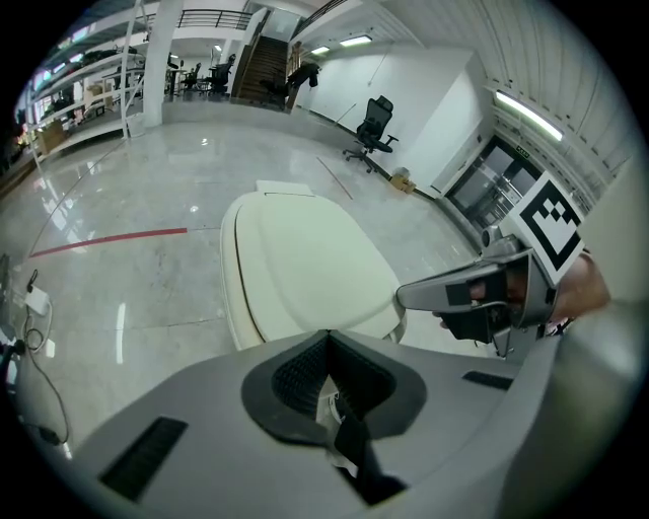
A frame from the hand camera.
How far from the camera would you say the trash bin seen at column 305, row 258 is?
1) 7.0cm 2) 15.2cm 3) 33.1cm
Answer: 2
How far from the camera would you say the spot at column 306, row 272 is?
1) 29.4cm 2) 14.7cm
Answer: 2
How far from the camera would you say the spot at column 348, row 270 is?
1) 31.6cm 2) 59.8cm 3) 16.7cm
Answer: 3
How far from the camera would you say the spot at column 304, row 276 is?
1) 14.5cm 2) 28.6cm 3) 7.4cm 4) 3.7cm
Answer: 1
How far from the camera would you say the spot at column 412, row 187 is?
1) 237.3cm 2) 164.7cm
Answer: 1
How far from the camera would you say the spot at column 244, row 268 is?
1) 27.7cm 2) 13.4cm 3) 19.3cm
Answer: 2
